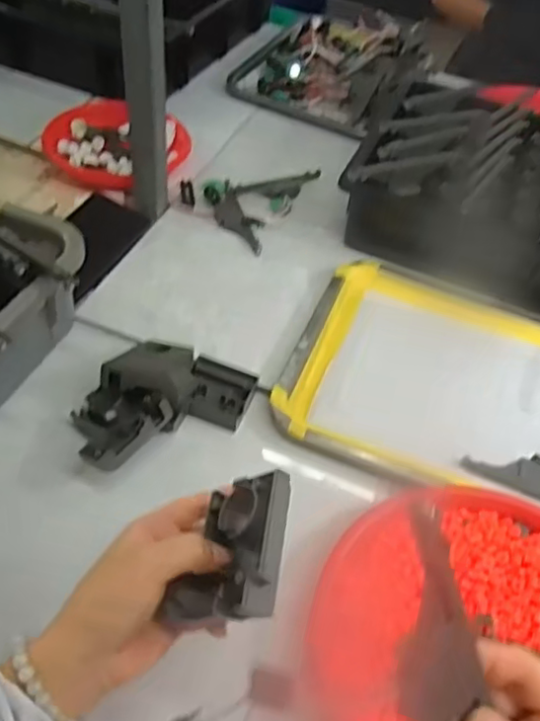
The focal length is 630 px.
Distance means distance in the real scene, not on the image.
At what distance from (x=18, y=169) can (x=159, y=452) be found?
1.581 feet

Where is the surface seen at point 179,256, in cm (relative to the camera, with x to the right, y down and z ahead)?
(-10.3, -11.8, 71.8)

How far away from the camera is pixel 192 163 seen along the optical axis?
83.0 centimetres

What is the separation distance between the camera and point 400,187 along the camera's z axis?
709 mm

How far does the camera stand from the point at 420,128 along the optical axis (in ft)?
2.521

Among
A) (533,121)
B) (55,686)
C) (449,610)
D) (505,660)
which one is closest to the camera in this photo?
(449,610)

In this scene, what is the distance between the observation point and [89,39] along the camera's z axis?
0.882 m

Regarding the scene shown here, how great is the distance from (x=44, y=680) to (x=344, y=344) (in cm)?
42.4

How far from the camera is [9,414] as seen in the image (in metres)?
0.554

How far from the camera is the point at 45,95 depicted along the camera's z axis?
93.9 cm

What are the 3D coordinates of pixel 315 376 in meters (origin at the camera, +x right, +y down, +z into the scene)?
(0.044, 0.016, 0.613)

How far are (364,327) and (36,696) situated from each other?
464 millimetres

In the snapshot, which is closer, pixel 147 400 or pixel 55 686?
pixel 55 686

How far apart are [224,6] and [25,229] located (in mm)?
592

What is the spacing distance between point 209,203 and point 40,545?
0.437 m

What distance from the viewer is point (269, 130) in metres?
0.943

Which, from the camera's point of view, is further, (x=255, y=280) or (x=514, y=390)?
(x=255, y=280)

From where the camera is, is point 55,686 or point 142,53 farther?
point 142,53

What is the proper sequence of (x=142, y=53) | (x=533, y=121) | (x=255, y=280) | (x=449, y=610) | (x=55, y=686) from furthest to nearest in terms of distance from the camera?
(x=533, y=121)
(x=255, y=280)
(x=142, y=53)
(x=55, y=686)
(x=449, y=610)

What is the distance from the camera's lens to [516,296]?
0.727 m

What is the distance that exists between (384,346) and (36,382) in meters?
0.344

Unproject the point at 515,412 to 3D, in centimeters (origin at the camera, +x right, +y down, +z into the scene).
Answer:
(24.3, 5.1, 61.7)

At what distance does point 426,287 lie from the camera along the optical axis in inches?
28.30
